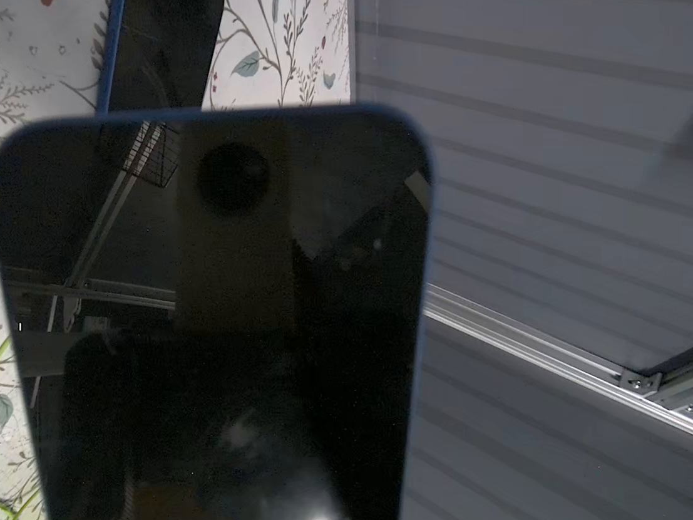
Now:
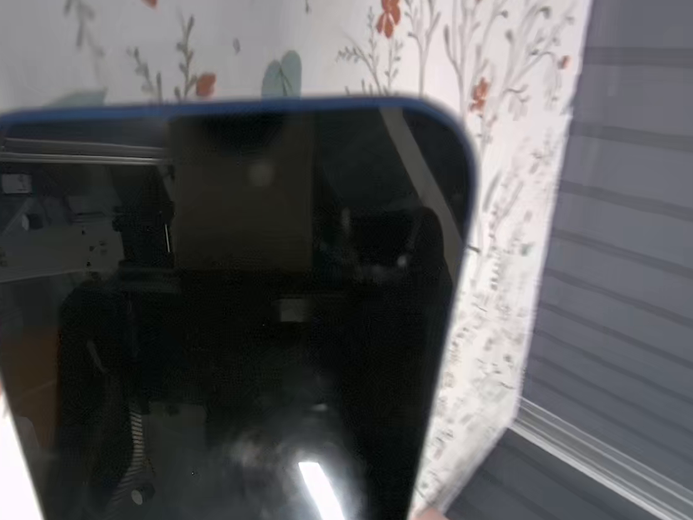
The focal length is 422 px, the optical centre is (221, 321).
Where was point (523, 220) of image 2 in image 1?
[319, 45]
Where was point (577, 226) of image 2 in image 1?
[376, 68]
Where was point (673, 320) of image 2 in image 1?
[449, 147]
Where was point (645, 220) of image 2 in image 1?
[420, 52]
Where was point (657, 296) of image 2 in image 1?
[436, 126]
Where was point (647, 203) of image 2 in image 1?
[419, 35]
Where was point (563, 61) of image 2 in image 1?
out of view
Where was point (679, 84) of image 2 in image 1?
out of view
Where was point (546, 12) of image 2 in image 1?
out of view
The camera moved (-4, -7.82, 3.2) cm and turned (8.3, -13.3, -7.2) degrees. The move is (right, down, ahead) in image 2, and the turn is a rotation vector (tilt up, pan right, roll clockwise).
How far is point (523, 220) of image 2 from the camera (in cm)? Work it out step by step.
Match in image 1: (319, 45)
Lens distortion: small, but non-square pixels can throw off triangulation
Estimated depth ≈ 32.0 cm
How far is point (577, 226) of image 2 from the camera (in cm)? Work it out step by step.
Match in image 1: (376, 68)
Lens distortion: small, but non-square pixels can throw off triangulation
Estimated depth ≈ 39.9 cm
